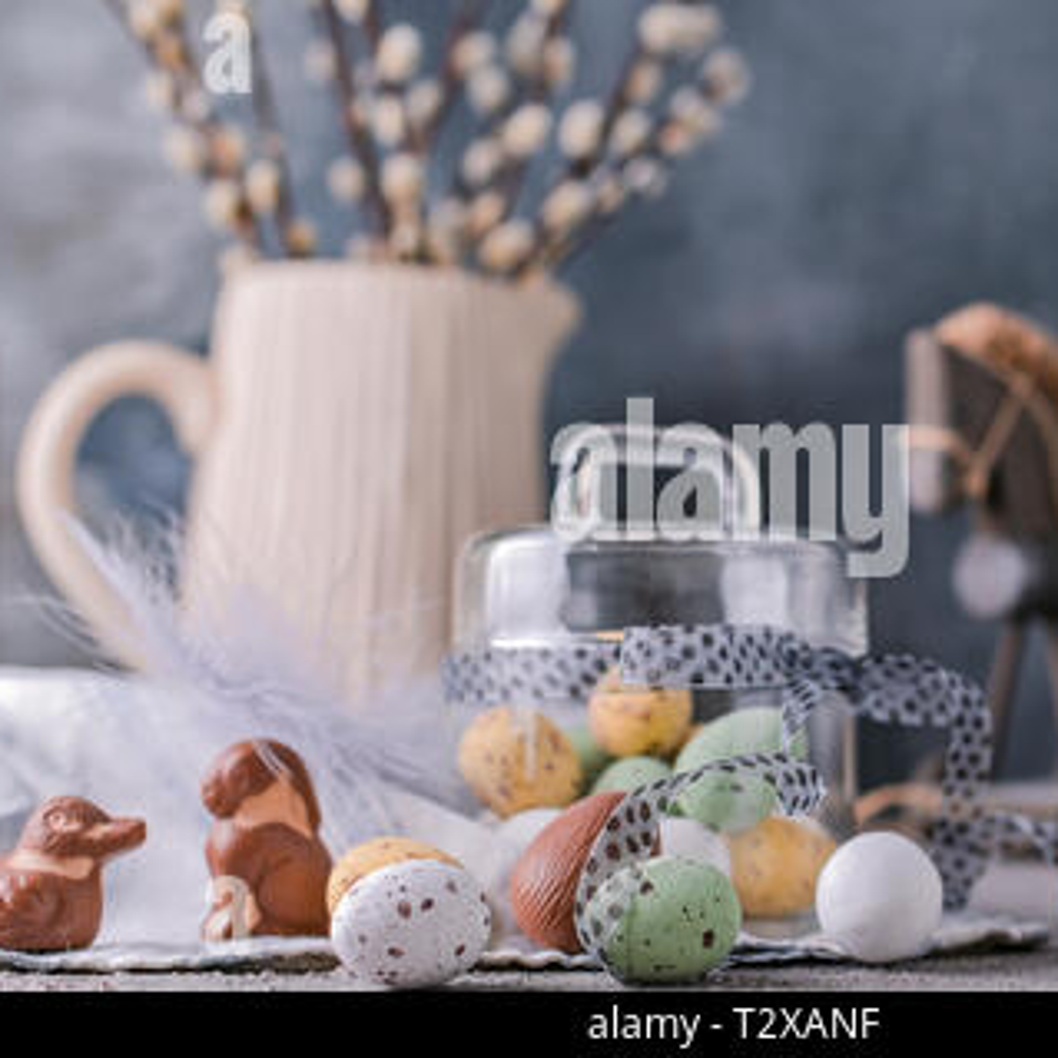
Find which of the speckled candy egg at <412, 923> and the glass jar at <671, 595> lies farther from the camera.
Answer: glass jar
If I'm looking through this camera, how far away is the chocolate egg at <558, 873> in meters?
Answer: 0.577
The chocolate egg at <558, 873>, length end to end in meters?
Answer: 0.033
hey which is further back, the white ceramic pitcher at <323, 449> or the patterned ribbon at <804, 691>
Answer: white ceramic pitcher
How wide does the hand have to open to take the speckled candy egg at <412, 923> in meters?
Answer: 0.024
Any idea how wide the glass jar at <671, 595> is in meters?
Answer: 0.096
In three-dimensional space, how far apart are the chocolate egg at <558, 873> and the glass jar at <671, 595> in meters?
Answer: 0.091
